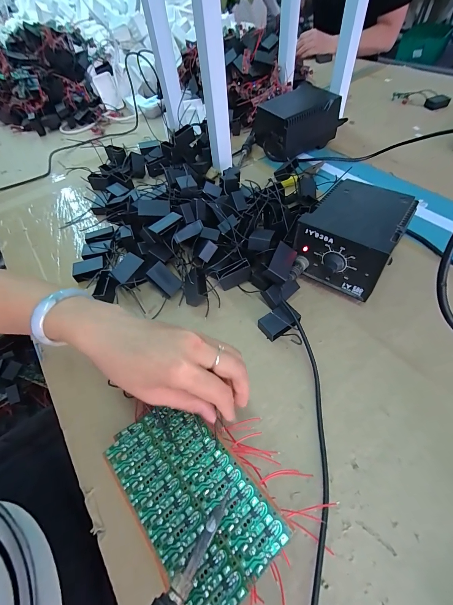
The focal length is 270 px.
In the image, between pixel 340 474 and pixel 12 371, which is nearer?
pixel 340 474

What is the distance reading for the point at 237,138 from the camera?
67.6 cm

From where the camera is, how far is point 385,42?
1.029 m

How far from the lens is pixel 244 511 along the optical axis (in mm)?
226

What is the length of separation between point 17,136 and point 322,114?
839 millimetres

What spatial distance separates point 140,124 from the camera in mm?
789

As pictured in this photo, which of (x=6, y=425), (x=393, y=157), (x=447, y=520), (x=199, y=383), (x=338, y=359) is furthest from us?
(x=6, y=425)

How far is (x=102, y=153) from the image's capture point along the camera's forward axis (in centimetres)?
67.7

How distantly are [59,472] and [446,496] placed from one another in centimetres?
72.1

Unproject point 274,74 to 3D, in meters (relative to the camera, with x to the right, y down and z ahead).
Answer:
(0.123, -0.579, 0.689)

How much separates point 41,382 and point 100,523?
64.7cm

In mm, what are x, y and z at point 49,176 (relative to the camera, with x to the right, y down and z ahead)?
(-414, -294, 634)

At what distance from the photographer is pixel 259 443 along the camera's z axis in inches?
10.88

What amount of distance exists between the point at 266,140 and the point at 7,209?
0.575 meters

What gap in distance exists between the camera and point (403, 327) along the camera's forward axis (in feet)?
1.096

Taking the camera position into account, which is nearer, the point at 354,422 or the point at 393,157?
the point at 354,422

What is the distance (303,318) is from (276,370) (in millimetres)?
80

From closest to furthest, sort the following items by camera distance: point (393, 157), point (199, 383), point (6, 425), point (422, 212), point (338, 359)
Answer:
point (199, 383), point (338, 359), point (422, 212), point (393, 157), point (6, 425)

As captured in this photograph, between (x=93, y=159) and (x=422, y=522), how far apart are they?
33.23 inches

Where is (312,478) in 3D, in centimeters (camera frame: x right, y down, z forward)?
(8.2, 16.6, 25.7)

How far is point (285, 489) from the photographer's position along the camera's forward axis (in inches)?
9.99

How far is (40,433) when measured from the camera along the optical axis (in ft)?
2.227

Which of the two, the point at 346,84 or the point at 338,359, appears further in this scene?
the point at 346,84
